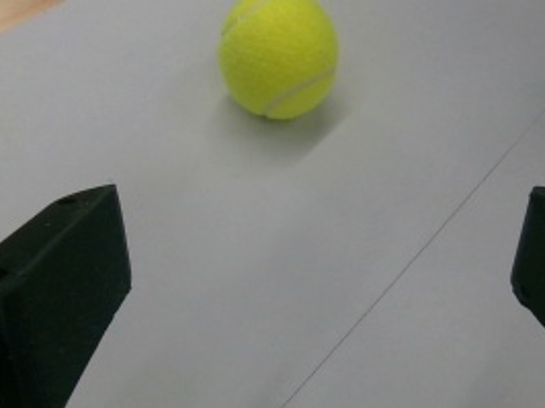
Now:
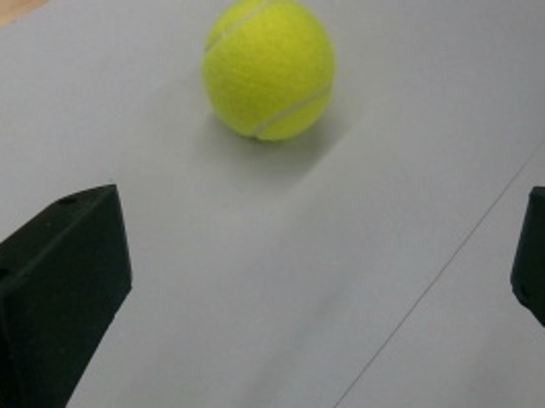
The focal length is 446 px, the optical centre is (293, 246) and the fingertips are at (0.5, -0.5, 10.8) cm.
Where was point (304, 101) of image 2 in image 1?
[310, 81]
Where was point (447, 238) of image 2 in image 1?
[438, 210]
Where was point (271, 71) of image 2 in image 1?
[281, 52]
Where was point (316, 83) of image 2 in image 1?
[321, 64]
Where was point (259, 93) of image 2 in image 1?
[269, 72]
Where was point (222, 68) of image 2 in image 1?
[236, 49]
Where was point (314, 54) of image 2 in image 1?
[320, 38]
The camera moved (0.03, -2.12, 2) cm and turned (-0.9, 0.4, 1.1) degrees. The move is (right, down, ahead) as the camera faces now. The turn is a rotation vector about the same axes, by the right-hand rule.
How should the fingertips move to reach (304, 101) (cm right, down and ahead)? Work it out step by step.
In image 1: (310, 81)
Lens distortion: small
With the camera's turn undone = (310, 81) rotated by (0.9, -0.4, -1.1) degrees = (304, 73)
Parallax in y = 73 - 101 = -28 px
Pixels from centre = 73 - 246 = -173 px
Depth = (focal length * move down - pixels from centre * move ahead) / parallax = (446 * (-2.12) - (-173) * 2) / (-28) = (-945.52 - (-346)) / (-28) = -599.52 / (-28) = 21.4 cm
Right of the camera = (x - centre x) * depth / focal length = (304 - 293) * 21.4 / 446 = 0.5 cm
Down from the camera = (y - centre y) * depth / focal length = (101 - 246) * 21.4 / 446 = -7.0 cm
Offset = (right, down, depth) - fingertips = (0.5, -7.0, 21.4) - (0.5, -0.5, 10.8) = (0.0, -6.5, 10.6) cm
Between the fingers? no
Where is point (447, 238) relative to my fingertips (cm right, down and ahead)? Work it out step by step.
In image 1: (438, 210)
Lens distortion: small
With the camera's turn undone = (438, 210) rotated by (0.9, -0.4, -1.1) degrees = (434, 200)
Parallax in y = 200 - 238 = -38 px
Pixels from centre = 200 - 246 = -46 px
Depth = (focal length * move down - pixels from centre * move ahead) / parallax = (446 * (-2.12) - (-46) * 2) / (-38) = (-945.52 - (-92)) / (-38) = -853.52 / (-38) = 22.5 cm
Right of the camera = (x - centre x) * depth / focal length = (447 - 293) * 22.5 / 446 = 7.8 cm
Down from the camera = (y - centre y) * depth / focal length = (238 - 246) * 22.5 / 446 = -0.4 cm
Offset = (right, down, depth) - fingertips = (7.8, -0.4, 22.5) - (0.5, -0.5, 10.8) = (7.3, 0.1, 11.7) cm
Between the fingers? no
